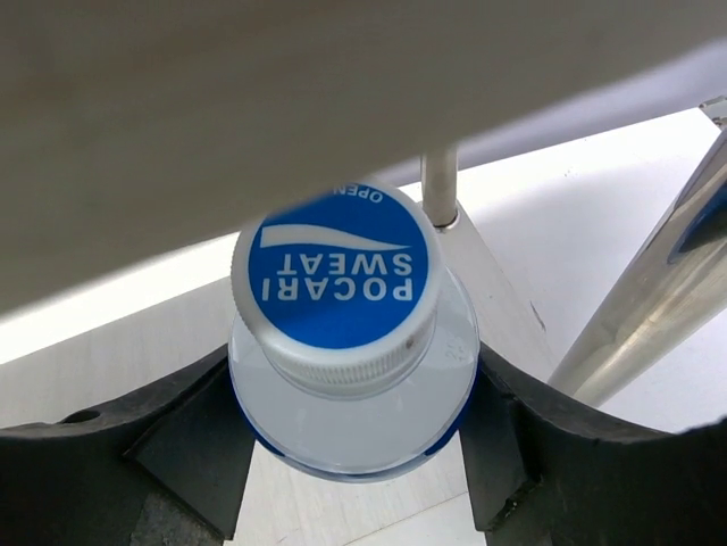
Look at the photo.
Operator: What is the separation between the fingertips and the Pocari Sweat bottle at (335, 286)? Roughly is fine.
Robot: 7 cm
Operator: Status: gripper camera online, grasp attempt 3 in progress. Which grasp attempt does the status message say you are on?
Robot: Attempt 3
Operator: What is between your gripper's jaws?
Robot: A Pocari Sweat bottle
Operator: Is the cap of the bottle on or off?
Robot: On
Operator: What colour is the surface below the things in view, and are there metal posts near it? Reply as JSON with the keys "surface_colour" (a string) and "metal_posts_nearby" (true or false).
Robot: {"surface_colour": "white", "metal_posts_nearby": true}
